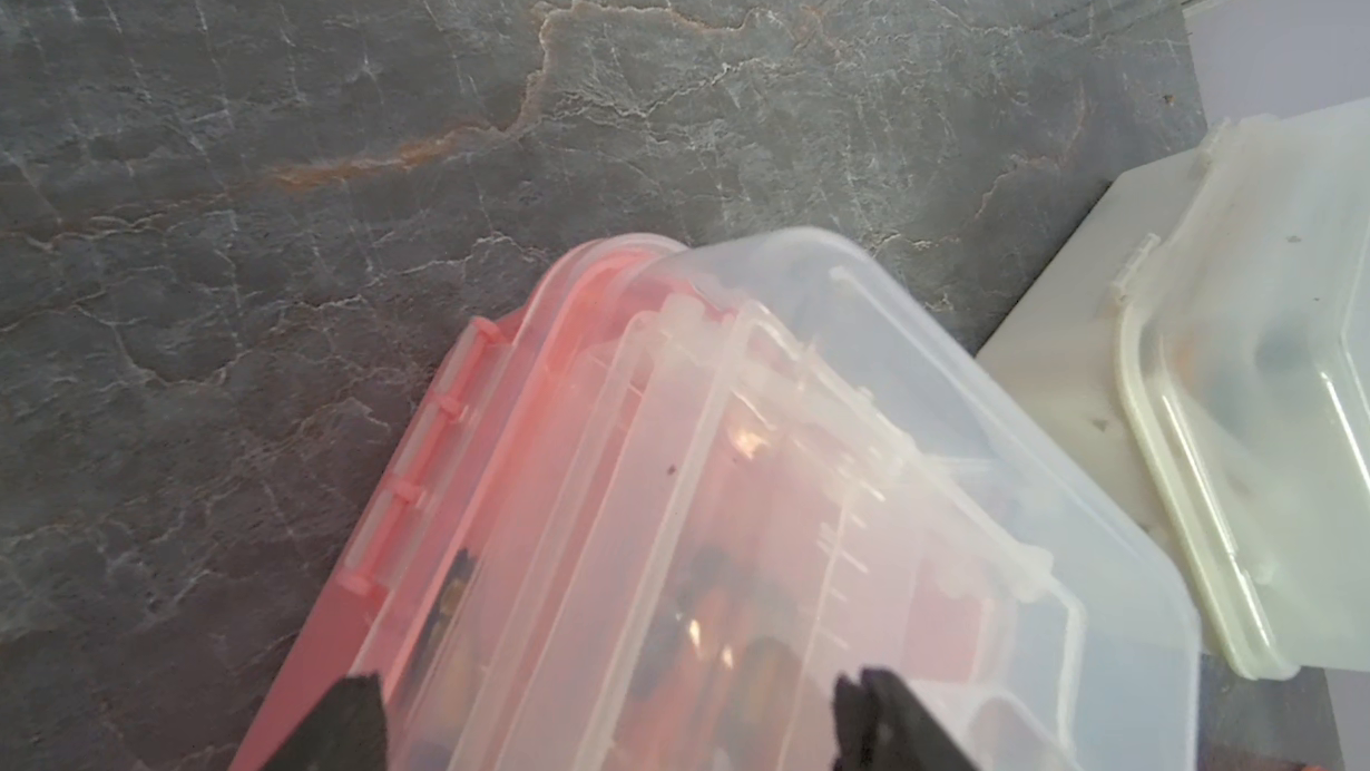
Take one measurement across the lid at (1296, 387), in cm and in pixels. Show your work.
Physical span ~ 25.1 cm
Endpoints: (1293, 118), (1301, 664)
Span in the image = sqrt((1301 - 1293)**2 + (664 - 118)**2) = 546 px
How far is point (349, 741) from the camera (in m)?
0.084
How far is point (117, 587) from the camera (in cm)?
16.1
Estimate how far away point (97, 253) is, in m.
0.169
